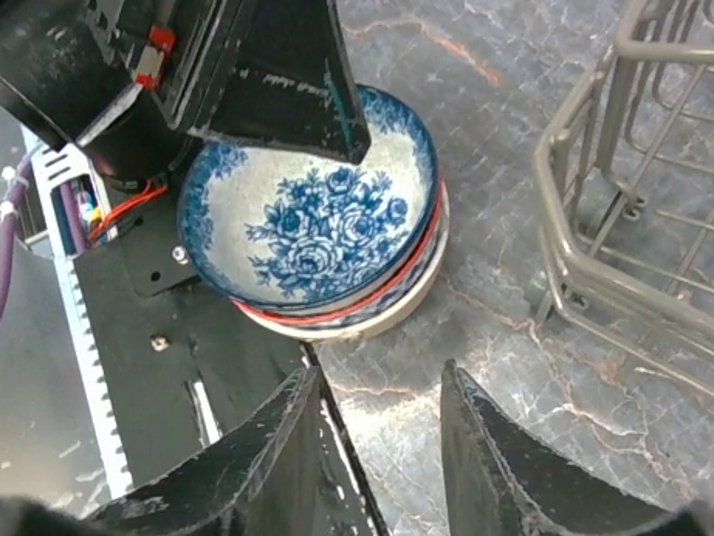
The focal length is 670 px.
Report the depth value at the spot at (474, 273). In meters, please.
Estimated at 0.37 meters.
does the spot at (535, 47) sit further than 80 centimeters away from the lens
no
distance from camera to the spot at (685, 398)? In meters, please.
It's about 0.32 meters away.
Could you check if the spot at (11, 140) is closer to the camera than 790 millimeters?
yes
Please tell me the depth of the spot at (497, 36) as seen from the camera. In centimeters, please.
Approximately 42 centimeters.
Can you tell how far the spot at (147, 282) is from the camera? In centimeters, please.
It's 40 centimeters away.
